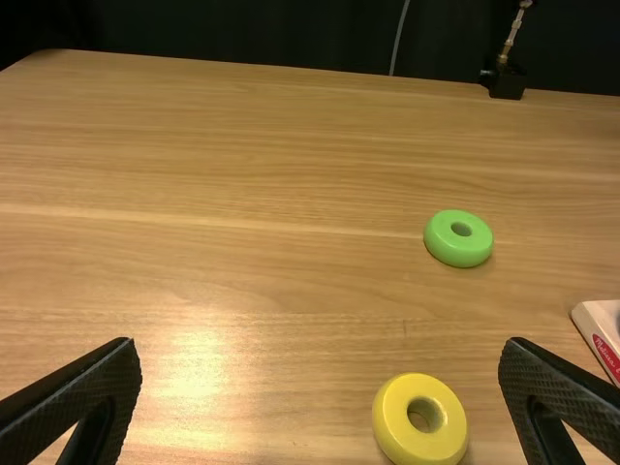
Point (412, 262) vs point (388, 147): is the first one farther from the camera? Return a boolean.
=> False
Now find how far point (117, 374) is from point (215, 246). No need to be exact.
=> 9 inches.
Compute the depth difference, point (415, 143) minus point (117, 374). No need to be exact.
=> 14 inches.
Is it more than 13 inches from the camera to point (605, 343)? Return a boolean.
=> False
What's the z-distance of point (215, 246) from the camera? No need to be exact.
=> 11 inches.
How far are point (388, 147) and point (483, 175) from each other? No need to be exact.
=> 4 inches.
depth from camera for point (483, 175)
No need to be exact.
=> 15 inches.
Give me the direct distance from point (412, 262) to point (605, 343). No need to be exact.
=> 5 inches.
